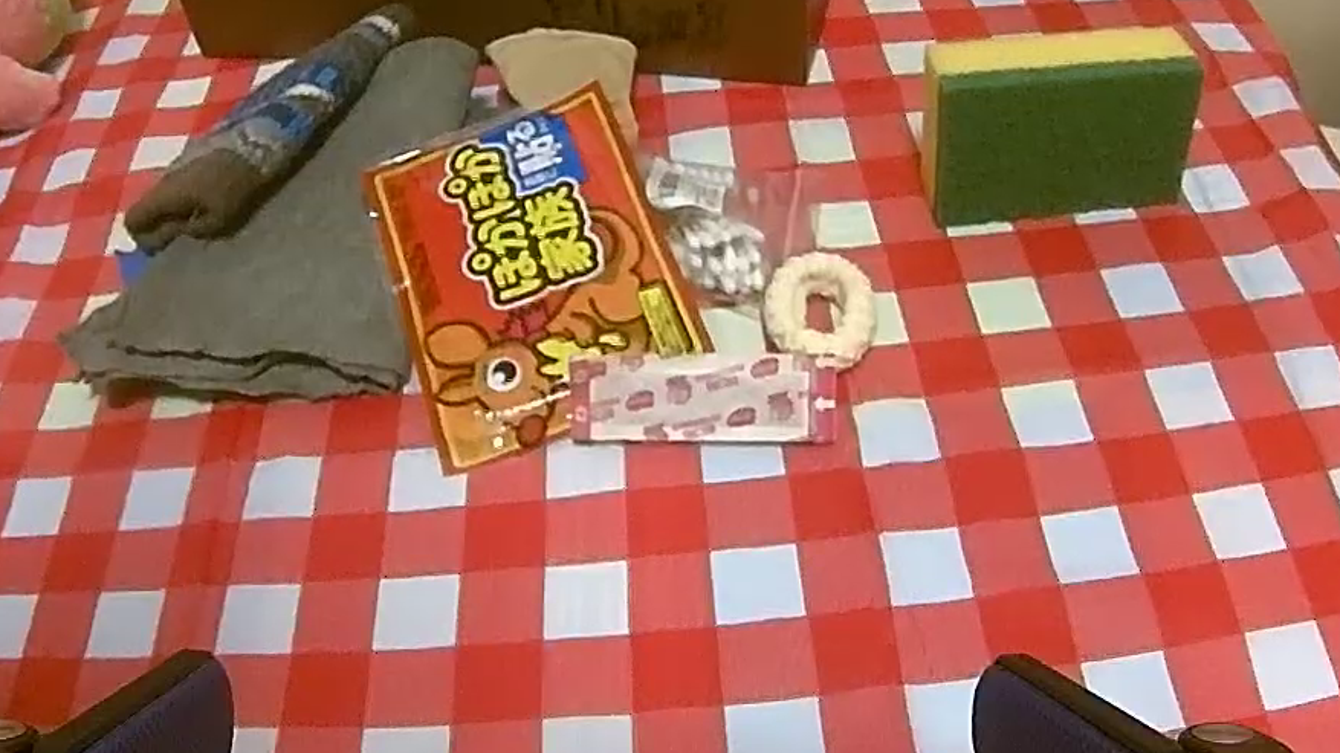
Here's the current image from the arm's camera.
Give the pixel coordinates of the small pink packet.

706,399

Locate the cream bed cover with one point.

Cream bed cover not visible

is there a green-yellow sponge here
Write 1 for yes and 0 for no.

1

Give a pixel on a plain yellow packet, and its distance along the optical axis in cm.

No plain yellow packet visible

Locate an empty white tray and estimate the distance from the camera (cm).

Empty white tray not visible

Can I get the width of the white scrunchie? Roughly is fine.

About 4cm

